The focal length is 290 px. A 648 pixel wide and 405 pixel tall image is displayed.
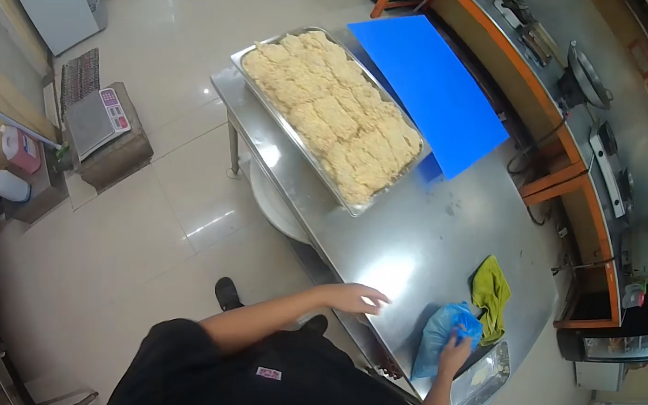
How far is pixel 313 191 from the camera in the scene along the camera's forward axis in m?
0.761

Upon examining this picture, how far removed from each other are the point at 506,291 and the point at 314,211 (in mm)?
770

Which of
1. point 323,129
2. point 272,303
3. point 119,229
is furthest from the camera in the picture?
point 119,229

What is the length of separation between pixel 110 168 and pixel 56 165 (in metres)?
0.558

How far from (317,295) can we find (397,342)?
0.409m

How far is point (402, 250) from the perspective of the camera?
794 mm

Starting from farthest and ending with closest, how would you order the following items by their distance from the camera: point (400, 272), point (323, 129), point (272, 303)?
point (400, 272)
point (323, 129)
point (272, 303)

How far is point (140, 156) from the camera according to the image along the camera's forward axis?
4.612 feet

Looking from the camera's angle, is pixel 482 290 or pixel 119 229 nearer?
pixel 482 290

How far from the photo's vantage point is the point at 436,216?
856 millimetres

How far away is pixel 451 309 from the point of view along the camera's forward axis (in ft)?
2.353

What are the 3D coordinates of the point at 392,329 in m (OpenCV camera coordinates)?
(0.201, 0.359, 0.739)

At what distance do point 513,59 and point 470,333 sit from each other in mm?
1769

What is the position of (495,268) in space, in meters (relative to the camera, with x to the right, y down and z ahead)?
(0.605, 0.236, 0.859)

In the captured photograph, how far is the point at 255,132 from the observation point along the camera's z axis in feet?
2.471

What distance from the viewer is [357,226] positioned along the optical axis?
776 mm

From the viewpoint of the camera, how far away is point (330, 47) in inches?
29.76

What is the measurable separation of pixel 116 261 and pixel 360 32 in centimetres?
173.1

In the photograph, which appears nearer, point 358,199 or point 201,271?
point 358,199

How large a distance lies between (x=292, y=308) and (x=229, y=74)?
0.675 meters

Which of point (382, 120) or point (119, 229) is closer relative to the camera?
point (382, 120)

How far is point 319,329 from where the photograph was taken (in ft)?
4.798

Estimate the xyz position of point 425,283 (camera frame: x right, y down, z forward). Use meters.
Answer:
(0.301, 0.240, 0.788)
